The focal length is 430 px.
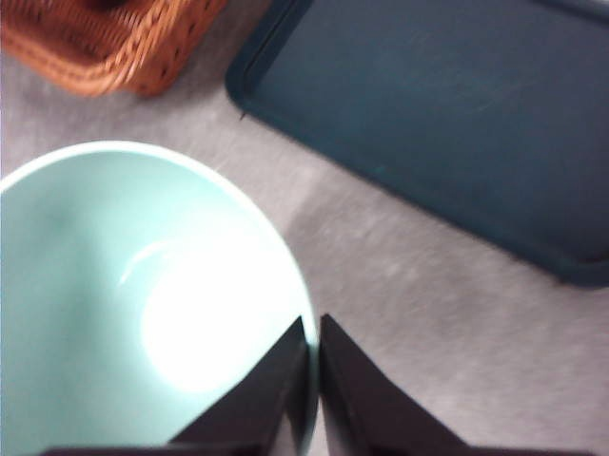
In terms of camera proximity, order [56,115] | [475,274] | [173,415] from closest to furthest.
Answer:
1. [173,415]
2. [475,274]
3. [56,115]

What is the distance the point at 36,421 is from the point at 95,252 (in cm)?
5.9

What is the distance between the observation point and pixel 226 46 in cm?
30.8

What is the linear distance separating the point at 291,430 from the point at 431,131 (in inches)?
8.27

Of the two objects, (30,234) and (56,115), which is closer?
(30,234)

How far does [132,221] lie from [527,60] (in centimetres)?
23.9

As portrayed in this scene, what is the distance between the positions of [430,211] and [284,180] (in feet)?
0.303

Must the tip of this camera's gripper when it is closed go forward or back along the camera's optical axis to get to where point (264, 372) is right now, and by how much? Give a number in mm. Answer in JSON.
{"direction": "back", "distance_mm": 34}

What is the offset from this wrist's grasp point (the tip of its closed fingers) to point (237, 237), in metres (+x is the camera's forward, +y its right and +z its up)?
(0.029, -0.028, 0.026)

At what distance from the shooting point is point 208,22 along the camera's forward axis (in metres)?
0.310

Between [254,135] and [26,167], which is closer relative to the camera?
[26,167]

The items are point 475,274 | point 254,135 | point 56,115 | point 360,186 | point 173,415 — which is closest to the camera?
point 173,415

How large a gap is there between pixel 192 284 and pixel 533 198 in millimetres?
185

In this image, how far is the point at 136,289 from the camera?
16.8 centimetres

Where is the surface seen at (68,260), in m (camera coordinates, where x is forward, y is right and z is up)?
(0.155, -0.088, -0.012)

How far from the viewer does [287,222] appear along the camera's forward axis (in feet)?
0.869

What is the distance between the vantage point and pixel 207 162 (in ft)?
0.942

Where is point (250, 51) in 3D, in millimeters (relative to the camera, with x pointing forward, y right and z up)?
(298, -42, 121)

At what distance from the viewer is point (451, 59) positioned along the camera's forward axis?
0.876 ft

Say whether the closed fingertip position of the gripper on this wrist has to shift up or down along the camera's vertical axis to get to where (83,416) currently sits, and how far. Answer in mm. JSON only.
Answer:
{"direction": "down", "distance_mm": 37}

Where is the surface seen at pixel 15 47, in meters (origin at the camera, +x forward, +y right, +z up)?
(0.265, -0.184, 0.112)

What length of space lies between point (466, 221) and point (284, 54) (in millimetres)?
165

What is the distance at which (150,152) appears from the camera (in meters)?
0.117

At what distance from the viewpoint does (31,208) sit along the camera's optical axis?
13.4 centimetres

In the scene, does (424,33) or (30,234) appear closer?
(30,234)

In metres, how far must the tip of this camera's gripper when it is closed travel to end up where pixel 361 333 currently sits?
0.123

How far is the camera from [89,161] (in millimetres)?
125
